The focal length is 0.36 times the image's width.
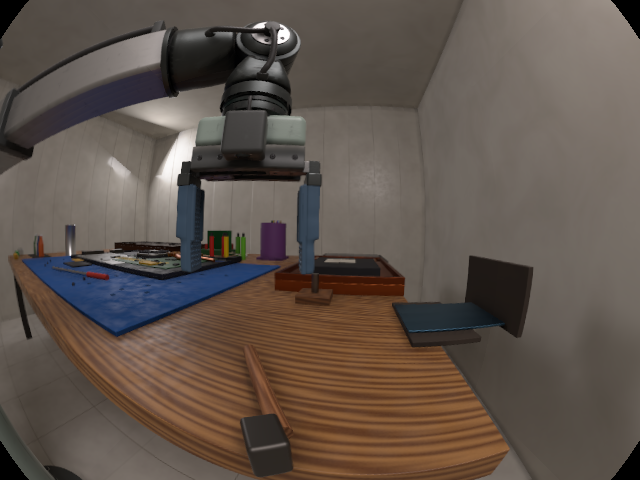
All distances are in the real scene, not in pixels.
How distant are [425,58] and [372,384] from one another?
237.6 centimetres

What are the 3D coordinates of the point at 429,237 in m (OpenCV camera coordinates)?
(1.187, -0.027, 2.272)

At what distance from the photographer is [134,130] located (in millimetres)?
2498

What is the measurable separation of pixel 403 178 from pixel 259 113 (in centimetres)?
259.4

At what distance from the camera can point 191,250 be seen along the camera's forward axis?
171 millimetres

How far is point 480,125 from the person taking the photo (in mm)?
1061

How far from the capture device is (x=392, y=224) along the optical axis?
8.158 feet

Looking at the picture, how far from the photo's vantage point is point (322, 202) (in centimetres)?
260.4

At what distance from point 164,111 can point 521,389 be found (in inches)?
165.26

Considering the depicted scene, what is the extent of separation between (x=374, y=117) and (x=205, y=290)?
2682 mm

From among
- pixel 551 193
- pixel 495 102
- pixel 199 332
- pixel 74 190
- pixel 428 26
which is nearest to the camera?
pixel 199 332

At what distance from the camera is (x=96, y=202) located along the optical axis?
2.029 metres

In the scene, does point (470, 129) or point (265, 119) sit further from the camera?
point (470, 129)

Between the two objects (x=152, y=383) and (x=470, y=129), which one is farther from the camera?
(x=470, y=129)

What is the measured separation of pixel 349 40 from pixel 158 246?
8.136 ft

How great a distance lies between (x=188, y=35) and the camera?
0.407ft

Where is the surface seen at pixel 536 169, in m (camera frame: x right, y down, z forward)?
(0.940, -0.306, 0.634)

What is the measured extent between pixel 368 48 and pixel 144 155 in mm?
3646

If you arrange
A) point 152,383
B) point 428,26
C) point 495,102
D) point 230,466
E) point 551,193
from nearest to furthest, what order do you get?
point 230,466
point 152,383
point 551,193
point 495,102
point 428,26

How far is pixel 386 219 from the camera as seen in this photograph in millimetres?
2496

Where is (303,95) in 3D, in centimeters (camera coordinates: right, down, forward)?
(-19.4, -170.2, 230.5)

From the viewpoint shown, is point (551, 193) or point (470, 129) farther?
point (470, 129)

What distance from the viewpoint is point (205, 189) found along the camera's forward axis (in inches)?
112.19
